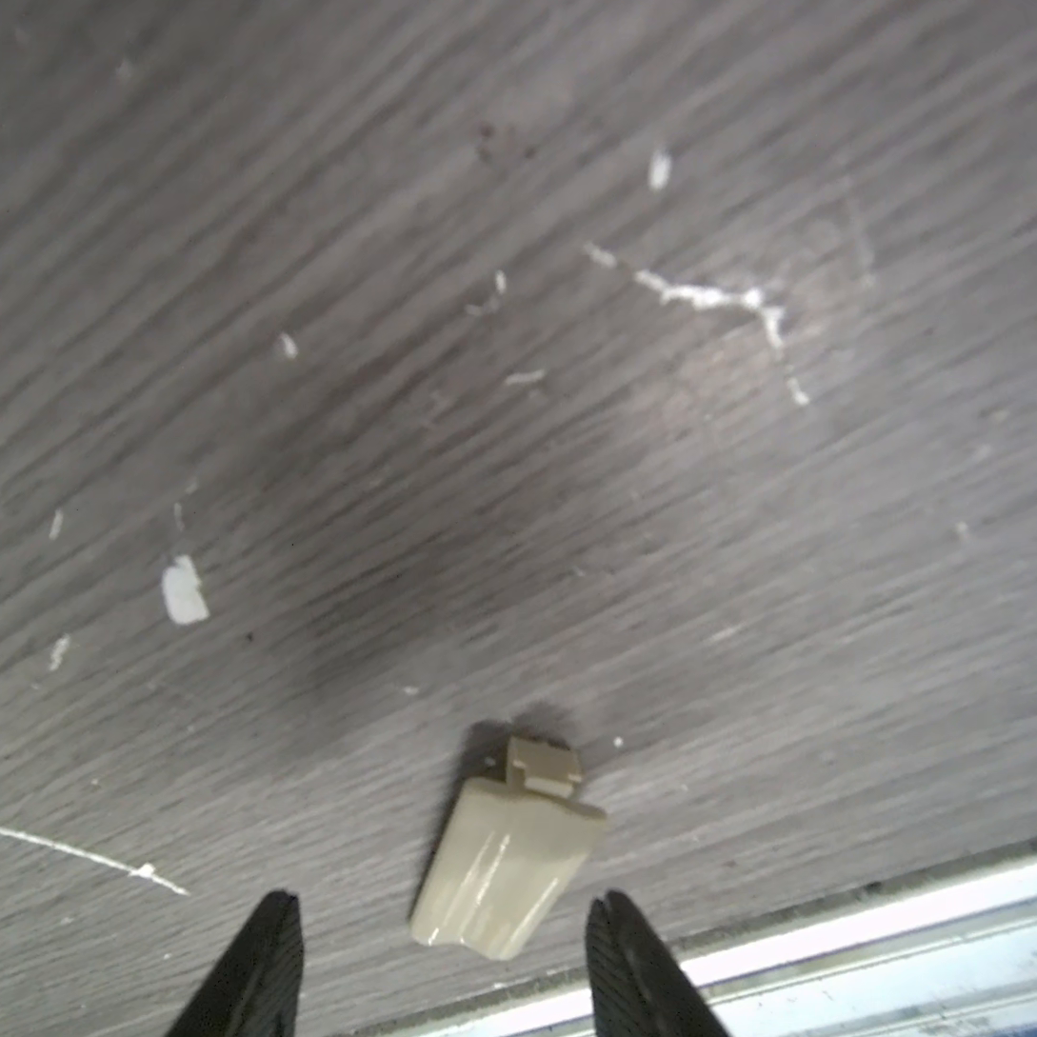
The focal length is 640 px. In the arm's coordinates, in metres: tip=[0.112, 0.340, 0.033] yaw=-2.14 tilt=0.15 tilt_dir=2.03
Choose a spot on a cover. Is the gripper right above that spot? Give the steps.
Cover: pixel (505, 862)
Spot straight below the gripper: (447, 826)
Offset right in the picture ≈ 0.010 m
Offset up in the picture ≈ -0.008 m
Picture right, in the arm's axes = (cos(yaw), sin(yaw)) = (cos(-2.14), sin(-2.14)) = (-0.539, -0.842)
Picture up, in the arm's axes = (-sin(yaw), cos(yaw)) = (0.842, -0.539)
Move = offset right · picture right + offset up · picture up = 0.010 · (-0.539, -0.842) + (-0.008) · (0.842, -0.539) = (-0.012, -0.004) m
Target = tip + move = (0.112, 0.340) + (-0.012, -0.004) = (0.100, 0.336) m
Length of the move = √((-0.012)² + (-0.004)²) = 0.013 m
Lined up (within 0.02 m)? 0.013 < 0.02, so yes
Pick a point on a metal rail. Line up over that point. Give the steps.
Metal rail: pixel (962, 921)
Spot straight below the gripper: (447, 826)
Offset right in the picture ≈ 0.105 m
Offset up in the picture ≈ -0.035 m
Picture right, in the arm's axes = (cos(yaw), sin(yaw)) = (cos(-2.14), sin(-2.14)) = (-0.539, -0.842)
Picture up, in the arm's axes = (-sin(yaw), cos(yaw)) = (0.842, -0.539)
Move = offset right · picture right + offset up · picture up = 0.105 · (-0.539, -0.842) + (-0.035) · (0.842, -0.539) = (-0.086, -0.070) m
Target = tip + move = (0.112, 0.340) + (-0.086, -0.070) = (0.026, 0.270) m
Length of the move = √((-0.086)² + (-0.070)²) = 0.111 m
Lined up before moving (within 0.02 m)? 0.111 ≥ 0.02, so no
